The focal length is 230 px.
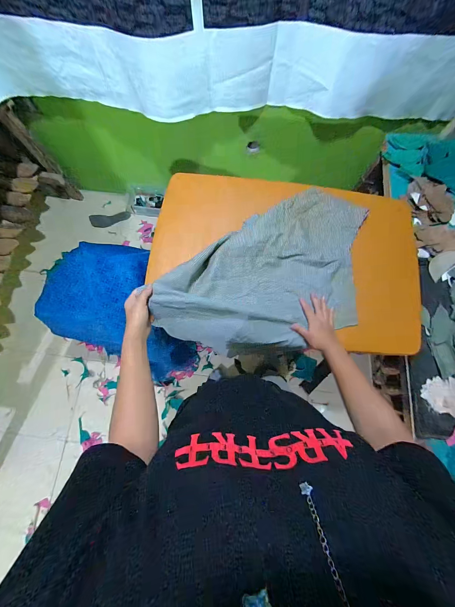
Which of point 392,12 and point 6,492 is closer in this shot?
point 392,12

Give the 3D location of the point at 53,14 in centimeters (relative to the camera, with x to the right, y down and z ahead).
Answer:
(-48.3, -79.9, 64.8)

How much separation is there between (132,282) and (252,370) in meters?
0.78

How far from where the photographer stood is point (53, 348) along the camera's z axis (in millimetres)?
1286

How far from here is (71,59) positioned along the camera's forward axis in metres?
0.77

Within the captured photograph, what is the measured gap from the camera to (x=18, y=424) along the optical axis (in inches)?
46.88

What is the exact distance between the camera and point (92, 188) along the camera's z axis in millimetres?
1378

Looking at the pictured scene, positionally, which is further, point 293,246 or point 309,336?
point 293,246

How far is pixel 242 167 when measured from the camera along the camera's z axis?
1.43 meters

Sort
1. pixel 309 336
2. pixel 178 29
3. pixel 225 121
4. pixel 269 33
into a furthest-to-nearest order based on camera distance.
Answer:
pixel 225 121
pixel 269 33
pixel 178 29
pixel 309 336

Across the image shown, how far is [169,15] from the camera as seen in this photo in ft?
1.97

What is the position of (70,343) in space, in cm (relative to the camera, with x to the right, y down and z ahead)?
(-86.5, 22.2, 129.1)

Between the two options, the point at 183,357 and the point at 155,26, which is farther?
the point at 183,357

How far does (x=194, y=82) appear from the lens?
2.695 feet

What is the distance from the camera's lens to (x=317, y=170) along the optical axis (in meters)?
1.27

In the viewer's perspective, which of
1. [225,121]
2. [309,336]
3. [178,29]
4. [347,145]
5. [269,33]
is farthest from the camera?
[225,121]

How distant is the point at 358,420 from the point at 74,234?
1700 mm

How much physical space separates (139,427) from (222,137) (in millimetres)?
1488

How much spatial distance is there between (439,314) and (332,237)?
0.40m

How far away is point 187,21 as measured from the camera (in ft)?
2.04

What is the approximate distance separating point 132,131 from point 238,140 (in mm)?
575

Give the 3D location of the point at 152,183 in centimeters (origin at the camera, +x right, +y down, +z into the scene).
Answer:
(-45.1, -72.5, 140.9)

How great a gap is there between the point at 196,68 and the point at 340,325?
954 millimetres
